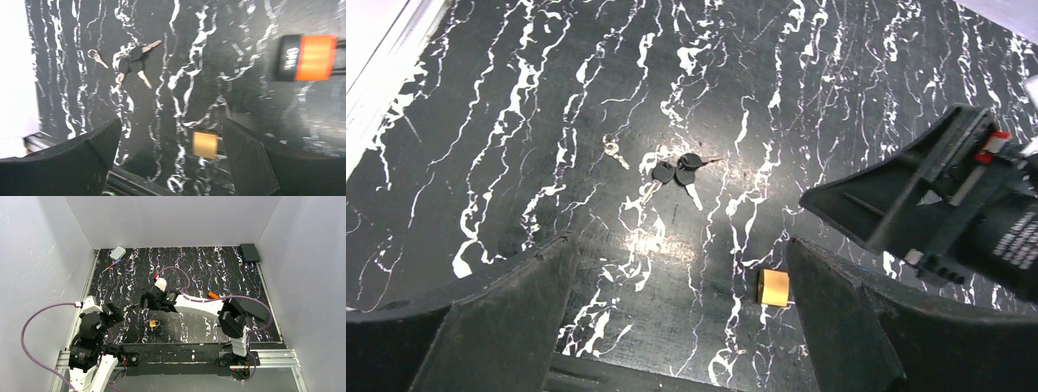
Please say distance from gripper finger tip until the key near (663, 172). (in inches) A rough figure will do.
10

